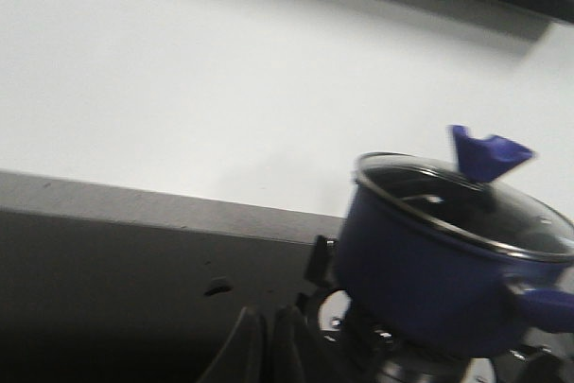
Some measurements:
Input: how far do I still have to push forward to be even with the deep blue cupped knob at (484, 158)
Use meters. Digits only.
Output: 0.208
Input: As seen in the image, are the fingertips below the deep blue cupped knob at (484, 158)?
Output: yes
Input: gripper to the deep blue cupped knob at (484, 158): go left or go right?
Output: right
